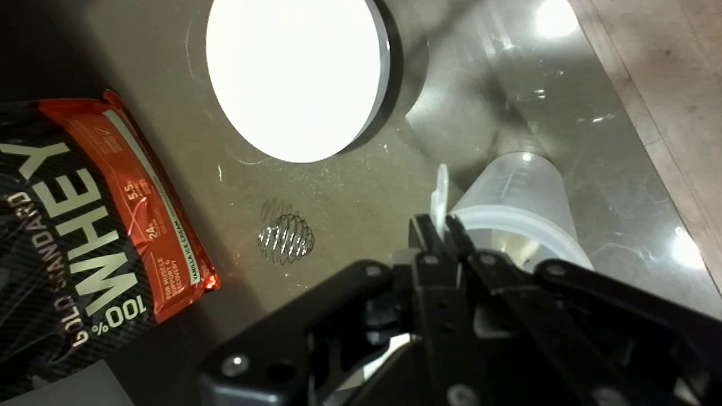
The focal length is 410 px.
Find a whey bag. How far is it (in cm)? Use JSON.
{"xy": [106, 268], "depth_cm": 43.9}
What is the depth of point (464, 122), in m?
0.363
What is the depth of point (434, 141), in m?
0.380
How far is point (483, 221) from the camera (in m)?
0.197
